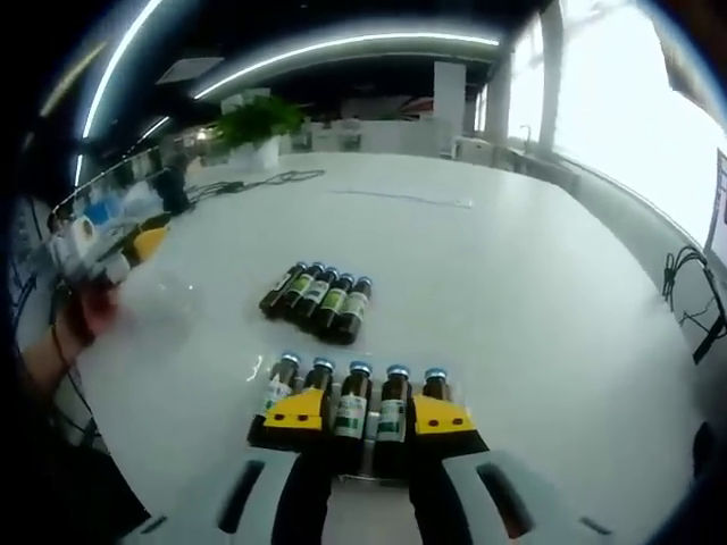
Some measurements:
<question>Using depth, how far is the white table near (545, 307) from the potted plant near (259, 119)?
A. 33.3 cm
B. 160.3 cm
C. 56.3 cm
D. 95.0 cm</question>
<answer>D.</answer>
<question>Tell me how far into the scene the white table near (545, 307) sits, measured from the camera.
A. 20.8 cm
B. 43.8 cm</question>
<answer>A.</answer>
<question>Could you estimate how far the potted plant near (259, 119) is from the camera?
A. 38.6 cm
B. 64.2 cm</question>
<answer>B.</answer>
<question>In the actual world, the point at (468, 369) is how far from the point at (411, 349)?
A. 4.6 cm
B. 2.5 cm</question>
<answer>A.</answer>
